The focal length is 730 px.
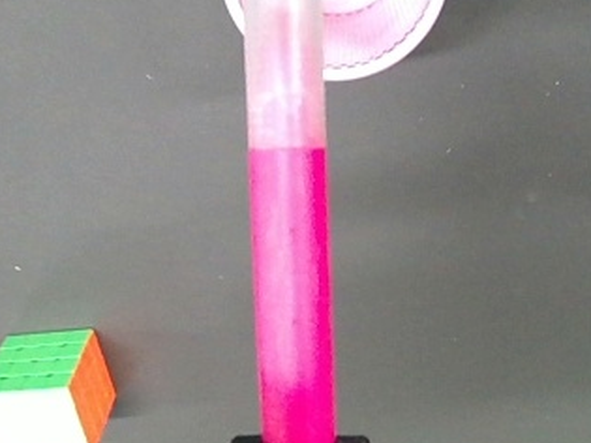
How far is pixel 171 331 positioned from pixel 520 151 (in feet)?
0.828

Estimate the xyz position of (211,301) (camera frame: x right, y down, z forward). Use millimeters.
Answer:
(-54, 52, 476)

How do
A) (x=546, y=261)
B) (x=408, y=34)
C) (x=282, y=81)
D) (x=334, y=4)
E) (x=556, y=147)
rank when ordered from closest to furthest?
(x=282, y=81) < (x=408, y=34) < (x=334, y=4) < (x=556, y=147) < (x=546, y=261)

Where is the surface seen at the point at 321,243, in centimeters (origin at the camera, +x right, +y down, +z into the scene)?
(0.5, 0.4, 14.3)

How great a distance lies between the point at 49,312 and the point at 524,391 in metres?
0.327

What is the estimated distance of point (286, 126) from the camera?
139 millimetres

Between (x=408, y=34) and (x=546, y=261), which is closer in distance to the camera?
(x=408, y=34)

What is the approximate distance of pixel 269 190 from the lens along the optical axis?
14.1cm

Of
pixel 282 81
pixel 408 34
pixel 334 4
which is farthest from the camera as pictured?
pixel 334 4

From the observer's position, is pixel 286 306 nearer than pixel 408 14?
Yes

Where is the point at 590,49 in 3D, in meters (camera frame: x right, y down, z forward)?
(0.161, -0.094, 0.387)

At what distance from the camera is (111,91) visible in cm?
41.2

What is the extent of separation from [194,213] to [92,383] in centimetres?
13.4

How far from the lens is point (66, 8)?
39.1 cm

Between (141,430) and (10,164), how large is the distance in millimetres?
215

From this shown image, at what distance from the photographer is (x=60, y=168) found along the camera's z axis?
436mm

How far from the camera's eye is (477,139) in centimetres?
41.5

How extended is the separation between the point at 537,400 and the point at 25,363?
34.7 cm

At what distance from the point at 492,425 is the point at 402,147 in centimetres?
23.0

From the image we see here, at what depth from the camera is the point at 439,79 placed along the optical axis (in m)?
0.400

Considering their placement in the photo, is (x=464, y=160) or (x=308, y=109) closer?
(x=308, y=109)

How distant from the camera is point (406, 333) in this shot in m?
0.482

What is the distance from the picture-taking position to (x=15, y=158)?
17.07 inches
